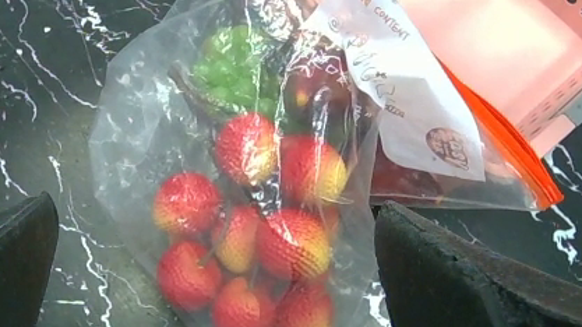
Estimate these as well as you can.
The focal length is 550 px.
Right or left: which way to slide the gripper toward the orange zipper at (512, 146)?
right
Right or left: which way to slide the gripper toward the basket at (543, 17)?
right
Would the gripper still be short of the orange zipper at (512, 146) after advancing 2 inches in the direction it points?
yes
